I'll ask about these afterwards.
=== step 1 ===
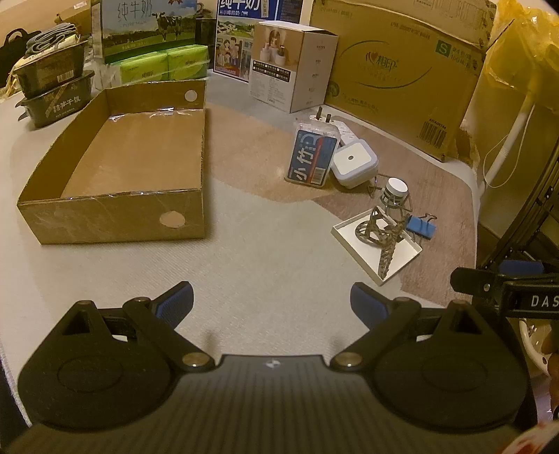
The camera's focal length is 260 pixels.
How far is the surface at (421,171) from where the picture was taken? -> around 43.0 cm
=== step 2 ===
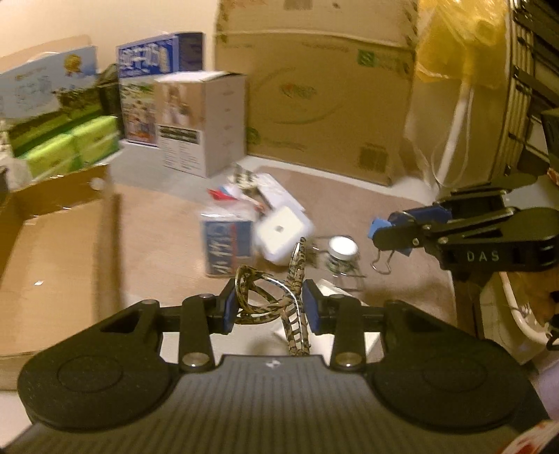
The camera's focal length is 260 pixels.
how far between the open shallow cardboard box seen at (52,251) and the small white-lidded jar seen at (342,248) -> around 39.8 cm
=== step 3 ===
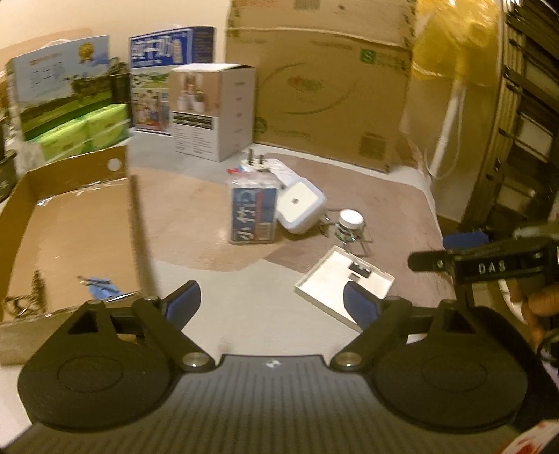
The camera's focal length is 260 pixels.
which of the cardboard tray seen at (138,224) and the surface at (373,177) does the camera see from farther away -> the surface at (373,177)
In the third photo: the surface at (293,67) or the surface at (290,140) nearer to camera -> the surface at (293,67)
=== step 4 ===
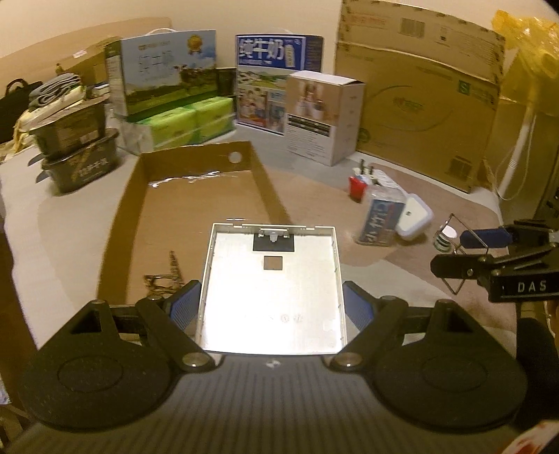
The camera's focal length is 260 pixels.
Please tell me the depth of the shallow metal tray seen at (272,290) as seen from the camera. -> around 15.6 cm
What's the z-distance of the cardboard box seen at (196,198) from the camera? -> around 43.0 cm
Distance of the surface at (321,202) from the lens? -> around 43.9 cm
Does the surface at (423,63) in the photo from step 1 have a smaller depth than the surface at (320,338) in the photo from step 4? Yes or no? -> no
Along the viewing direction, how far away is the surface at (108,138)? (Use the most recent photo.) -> around 47.2 cm
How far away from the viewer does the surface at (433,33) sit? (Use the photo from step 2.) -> around 51.2 cm
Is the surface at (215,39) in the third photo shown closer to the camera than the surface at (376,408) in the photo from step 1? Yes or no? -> no
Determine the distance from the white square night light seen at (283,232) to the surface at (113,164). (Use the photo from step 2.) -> around 45.7 cm
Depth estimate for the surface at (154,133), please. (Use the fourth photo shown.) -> around 49.4 cm
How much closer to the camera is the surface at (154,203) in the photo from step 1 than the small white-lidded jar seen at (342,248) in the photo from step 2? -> 7.3 cm
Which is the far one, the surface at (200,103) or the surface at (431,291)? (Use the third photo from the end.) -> the surface at (200,103)
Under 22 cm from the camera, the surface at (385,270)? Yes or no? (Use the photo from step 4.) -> no
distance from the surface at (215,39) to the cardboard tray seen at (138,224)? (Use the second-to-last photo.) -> around 47.7 cm
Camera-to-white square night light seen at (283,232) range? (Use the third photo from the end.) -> around 29.2 cm
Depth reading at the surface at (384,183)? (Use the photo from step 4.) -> around 47.1 cm
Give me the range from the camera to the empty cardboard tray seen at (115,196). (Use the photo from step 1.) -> around 19.8 cm
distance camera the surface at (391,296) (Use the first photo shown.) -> around 24.2 cm
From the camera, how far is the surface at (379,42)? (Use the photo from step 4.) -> around 44.3 cm
